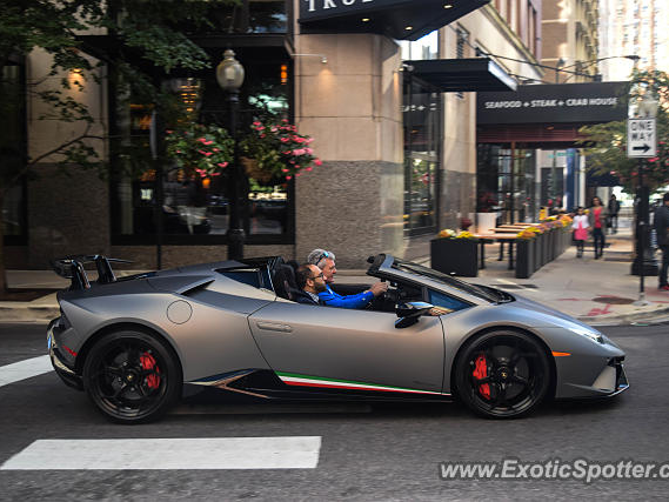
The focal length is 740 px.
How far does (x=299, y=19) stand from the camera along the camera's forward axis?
53.3 feet

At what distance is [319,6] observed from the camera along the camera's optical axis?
1574 centimetres

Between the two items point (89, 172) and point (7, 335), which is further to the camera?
point (89, 172)

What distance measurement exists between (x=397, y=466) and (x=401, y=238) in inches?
539

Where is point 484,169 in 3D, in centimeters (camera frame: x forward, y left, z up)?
(2870, -583, 314)

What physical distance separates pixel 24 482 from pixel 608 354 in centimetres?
403

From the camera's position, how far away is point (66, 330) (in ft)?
18.2

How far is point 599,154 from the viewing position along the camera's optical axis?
67.9ft

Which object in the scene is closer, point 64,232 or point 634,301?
point 634,301

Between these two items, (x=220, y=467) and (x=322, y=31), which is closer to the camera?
(x=220, y=467)

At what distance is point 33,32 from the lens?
10.4m

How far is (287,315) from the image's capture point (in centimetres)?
547

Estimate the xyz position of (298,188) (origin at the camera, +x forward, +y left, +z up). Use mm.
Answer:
(16484, 806, 1379)

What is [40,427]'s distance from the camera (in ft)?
18.2

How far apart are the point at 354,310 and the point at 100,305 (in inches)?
74.1

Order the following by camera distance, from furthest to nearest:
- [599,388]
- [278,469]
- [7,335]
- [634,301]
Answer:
[634,301] > [7,335] > [599,388] > [278,469]

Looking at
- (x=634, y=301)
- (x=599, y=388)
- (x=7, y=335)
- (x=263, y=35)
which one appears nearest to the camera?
(x=599, y=388)

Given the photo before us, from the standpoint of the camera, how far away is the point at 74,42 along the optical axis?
10.7 meters

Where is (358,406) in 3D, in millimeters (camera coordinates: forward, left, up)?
(5916, -187, -1234)

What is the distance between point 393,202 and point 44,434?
503 inches

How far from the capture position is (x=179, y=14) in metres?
12.6

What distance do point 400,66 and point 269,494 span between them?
15317 millimetres

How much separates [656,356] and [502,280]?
7303mm
